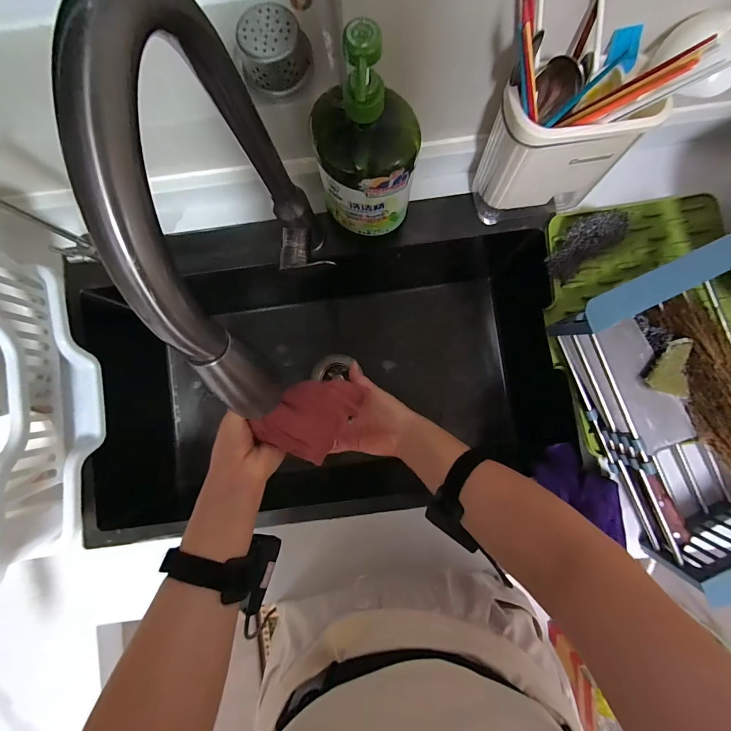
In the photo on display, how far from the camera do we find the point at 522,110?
36.1cm

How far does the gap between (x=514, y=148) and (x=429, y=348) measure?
39.5cm

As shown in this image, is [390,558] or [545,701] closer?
[545,701]

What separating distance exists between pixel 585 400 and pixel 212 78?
52.6 cm

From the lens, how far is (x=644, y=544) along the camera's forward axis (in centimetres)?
48.4

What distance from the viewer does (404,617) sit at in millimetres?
347

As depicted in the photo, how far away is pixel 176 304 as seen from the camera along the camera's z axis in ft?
0.605

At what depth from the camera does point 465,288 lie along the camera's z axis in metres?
0.708

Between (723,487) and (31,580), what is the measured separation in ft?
3.256

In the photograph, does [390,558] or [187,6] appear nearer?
[187,6]

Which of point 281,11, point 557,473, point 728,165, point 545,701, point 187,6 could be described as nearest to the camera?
point 187,6

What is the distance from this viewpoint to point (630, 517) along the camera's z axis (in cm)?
49.8

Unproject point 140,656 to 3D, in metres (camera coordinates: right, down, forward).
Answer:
(-0.176, 0.227, 0.275)

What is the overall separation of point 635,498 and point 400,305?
506mm

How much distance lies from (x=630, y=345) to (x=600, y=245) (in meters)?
0.156

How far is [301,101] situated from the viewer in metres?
0.406

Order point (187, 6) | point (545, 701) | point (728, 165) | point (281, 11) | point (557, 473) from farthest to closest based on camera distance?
point (728, 165) → point (557, 473) → point (281, 11) → point (545, 701) → point (187, 6)

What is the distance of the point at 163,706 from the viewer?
255mm

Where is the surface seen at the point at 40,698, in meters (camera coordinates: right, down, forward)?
(-0.466, 0.477, 0.503)

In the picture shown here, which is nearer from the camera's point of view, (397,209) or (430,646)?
(430,646)

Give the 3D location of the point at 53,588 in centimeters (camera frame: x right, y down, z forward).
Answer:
(-45.8, 32.8, 51.5)

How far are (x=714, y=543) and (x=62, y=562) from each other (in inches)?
35.24

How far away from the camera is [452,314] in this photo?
71.4 cm
